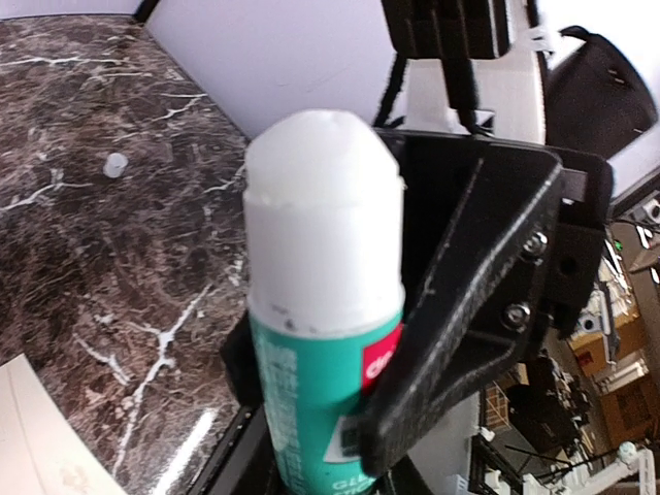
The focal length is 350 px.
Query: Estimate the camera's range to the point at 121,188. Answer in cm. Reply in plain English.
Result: About 39.3 cm from the camera.
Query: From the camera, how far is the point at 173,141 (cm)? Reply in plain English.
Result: Approximately 50.6 cm.
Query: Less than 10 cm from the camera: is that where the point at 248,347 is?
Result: Yes.
